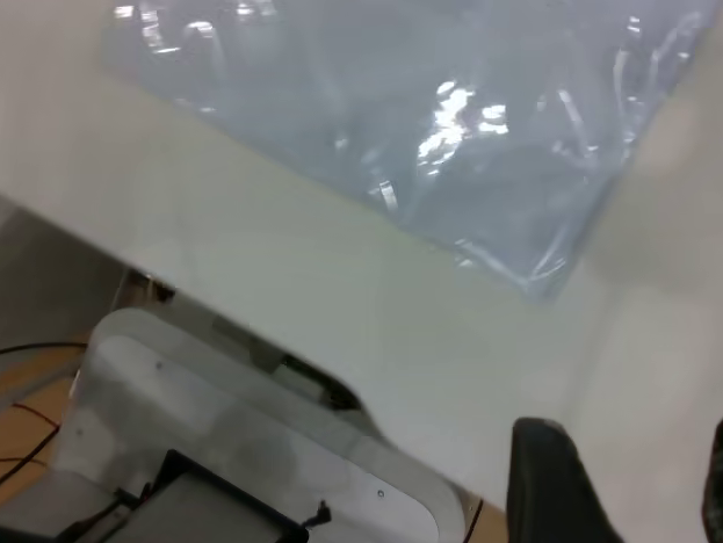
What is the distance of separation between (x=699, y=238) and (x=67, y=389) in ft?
3.56

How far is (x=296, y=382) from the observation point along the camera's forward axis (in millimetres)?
829

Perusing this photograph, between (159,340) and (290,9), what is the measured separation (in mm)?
512

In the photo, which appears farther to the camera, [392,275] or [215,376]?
[215,376]

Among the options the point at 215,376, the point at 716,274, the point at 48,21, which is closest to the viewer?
the point at 716,274

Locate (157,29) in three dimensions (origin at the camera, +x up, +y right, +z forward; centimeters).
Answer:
(15.1, -12.7, 44.3)

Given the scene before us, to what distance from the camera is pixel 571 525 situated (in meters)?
0.09

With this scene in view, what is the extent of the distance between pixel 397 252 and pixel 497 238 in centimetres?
6.1

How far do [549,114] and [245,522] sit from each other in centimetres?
58.9

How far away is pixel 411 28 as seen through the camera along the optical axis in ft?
1.29

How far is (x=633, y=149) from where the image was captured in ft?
1.25

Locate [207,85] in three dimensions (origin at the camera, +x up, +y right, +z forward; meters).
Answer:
(0.116, -0.096, 0.443)

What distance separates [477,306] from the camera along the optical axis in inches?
16.95

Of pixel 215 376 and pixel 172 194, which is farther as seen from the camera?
pixel 215 376

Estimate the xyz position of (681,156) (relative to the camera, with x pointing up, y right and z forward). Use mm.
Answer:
(61, 168, 377)

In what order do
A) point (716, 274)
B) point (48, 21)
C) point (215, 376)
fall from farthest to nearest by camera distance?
point (215, 376)
point (48, 21)
point (716, 274)

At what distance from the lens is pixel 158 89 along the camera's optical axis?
0.45 meters

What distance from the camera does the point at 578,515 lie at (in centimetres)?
9.0

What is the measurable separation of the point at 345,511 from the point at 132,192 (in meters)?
0.47

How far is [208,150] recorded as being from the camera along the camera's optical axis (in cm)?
45.5

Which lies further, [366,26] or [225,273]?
[225,273]

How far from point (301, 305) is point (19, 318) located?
0.71 metres

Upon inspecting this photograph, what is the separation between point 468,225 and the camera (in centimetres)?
41.8
